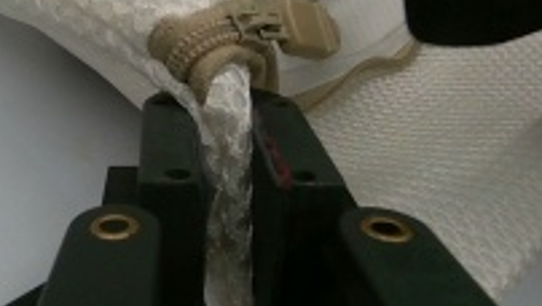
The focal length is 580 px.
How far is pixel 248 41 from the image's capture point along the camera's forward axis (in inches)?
3.68

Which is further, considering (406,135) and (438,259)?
(406,135)

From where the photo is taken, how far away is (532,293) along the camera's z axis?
0.153 metres

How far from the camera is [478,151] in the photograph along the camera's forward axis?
0.176 meters

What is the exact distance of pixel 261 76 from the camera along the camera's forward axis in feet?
0.324

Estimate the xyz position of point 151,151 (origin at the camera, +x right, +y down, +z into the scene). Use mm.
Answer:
(-17, 0, 82)

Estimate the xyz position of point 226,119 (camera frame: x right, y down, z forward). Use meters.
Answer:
(-0.007, -0.005, 0.089)

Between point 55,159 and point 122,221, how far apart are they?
0.296ft

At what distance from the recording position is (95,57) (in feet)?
0.353

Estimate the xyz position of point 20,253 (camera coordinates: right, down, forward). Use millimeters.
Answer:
(-59, 24, 132)

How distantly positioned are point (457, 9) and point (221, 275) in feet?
0.189

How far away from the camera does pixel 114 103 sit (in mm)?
170

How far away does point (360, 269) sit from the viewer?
0.067m

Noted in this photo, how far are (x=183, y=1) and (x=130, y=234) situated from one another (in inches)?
1.70

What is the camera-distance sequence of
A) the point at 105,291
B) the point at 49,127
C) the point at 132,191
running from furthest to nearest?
1. the point at 49,127
2. the point at 132,191
3. the point at 105,291

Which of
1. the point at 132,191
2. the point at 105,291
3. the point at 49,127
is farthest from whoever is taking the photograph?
the point at 49,127

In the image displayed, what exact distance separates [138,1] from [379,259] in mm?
55

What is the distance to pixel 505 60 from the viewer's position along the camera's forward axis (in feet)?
0.671

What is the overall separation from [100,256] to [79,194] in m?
0.088

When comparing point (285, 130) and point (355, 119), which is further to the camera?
point (355, 119)

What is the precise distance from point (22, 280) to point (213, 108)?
71 mm

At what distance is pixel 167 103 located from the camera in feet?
0.312
